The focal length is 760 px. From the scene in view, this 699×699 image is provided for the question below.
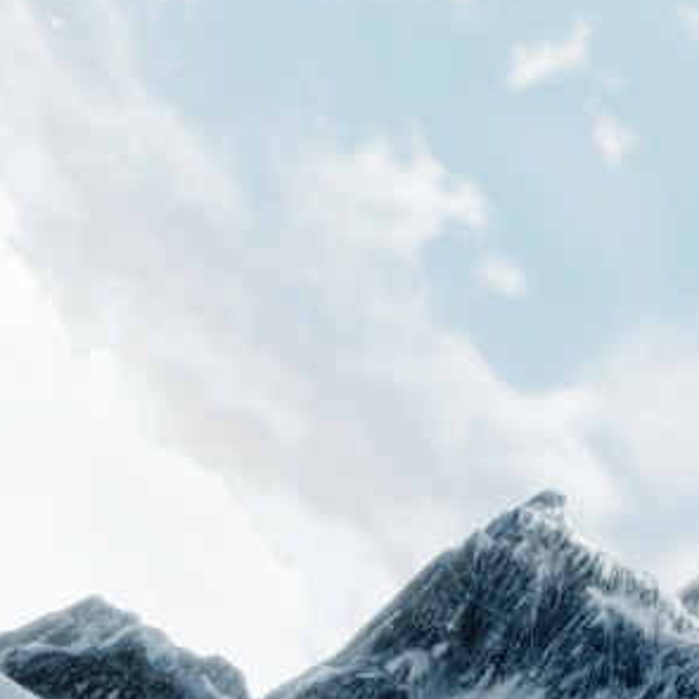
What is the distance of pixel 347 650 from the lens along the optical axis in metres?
24.3

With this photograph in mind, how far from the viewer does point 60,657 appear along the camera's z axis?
1968 cm

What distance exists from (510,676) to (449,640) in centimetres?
195

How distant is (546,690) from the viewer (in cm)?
2095

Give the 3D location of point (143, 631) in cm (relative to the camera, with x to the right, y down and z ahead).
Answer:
(-471, 663, 2075)

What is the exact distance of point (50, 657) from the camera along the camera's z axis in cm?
1961

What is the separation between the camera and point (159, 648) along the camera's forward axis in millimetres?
20710

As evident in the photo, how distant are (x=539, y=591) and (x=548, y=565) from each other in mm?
1918

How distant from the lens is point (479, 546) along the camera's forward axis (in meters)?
25.3

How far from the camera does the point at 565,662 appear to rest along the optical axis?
2178 centimetres

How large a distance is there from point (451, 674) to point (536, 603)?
11.8 ft

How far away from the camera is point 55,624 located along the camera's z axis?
43545 millimetres

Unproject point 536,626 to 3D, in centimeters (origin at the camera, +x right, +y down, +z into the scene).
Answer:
(572, 786, 2301)

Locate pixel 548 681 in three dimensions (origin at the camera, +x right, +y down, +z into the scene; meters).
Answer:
(5.58, 8.67, 21.33)

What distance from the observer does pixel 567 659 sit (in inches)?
859

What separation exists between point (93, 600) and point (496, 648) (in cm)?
3292
